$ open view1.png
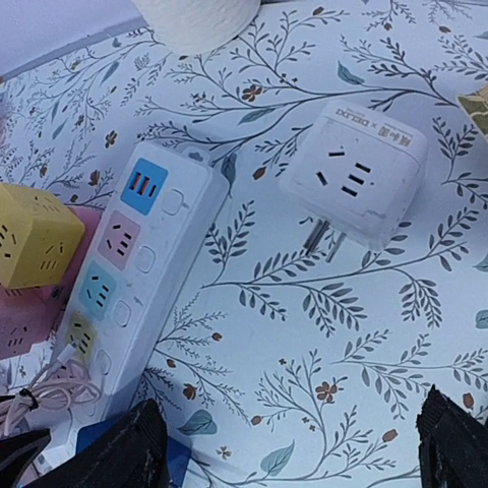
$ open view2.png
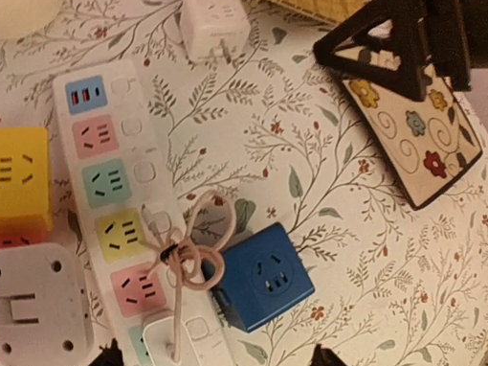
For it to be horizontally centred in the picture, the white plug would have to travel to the right.
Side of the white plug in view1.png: right.
